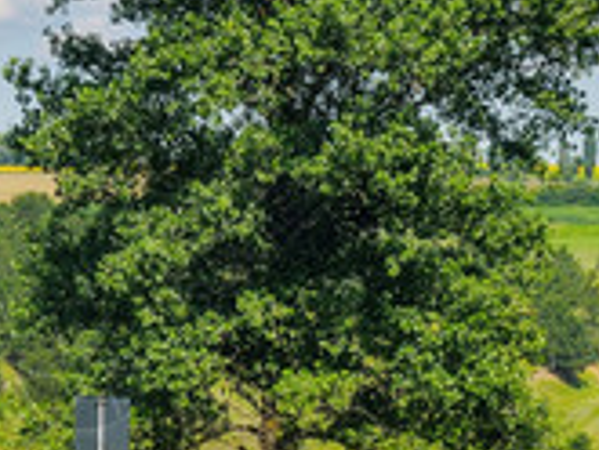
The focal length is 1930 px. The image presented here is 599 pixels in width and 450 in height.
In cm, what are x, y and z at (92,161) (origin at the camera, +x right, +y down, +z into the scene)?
(-328, -101, 3040)

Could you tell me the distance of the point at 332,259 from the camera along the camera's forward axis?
31.1 meters

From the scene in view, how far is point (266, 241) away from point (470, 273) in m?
3.57

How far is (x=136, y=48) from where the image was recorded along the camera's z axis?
30.4 m

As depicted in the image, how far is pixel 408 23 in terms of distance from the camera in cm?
2873

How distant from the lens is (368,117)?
29.6m

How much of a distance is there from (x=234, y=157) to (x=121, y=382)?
13.8 feet

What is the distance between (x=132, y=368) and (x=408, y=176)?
5.43 metres

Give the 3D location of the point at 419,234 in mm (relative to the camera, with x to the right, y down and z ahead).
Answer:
(1873, 142, 30275)

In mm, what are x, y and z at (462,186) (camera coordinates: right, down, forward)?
(2476, -580, 29357)

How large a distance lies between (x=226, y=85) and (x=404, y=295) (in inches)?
197

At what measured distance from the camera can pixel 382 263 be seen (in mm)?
30772

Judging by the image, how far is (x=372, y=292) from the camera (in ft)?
102

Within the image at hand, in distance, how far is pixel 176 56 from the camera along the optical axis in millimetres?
28822

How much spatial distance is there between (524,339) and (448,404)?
162 centimetres

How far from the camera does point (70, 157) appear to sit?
30.3 meters

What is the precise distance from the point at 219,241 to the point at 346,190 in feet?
7.17

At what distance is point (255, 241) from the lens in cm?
2995
